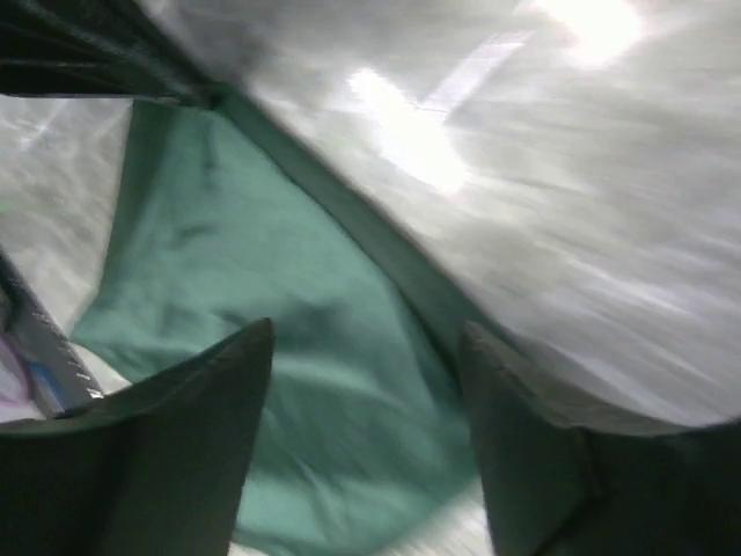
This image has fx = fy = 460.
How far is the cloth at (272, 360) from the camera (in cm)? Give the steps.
True span: about 25.8 cm
Opposite edges: (122, 176), (411, 531)
Span in the image = sqrt((411 - 122)^2 + (531 - 176)^2) = 458 px
Distance from the camera = focal length * true span / span in the image = 460 * 25.8 / 458 = 25.9 cm
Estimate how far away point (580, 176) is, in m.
0.150
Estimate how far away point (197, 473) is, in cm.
9.0
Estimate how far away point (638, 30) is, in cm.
13.1
